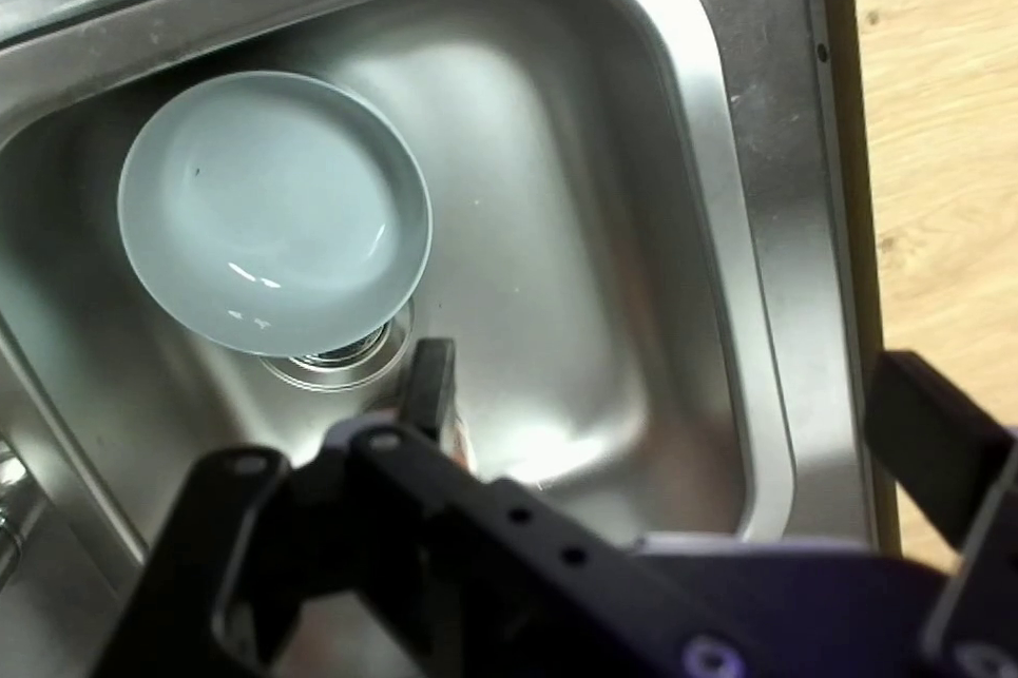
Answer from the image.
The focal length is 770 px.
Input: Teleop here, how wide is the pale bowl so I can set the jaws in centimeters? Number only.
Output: 19.0
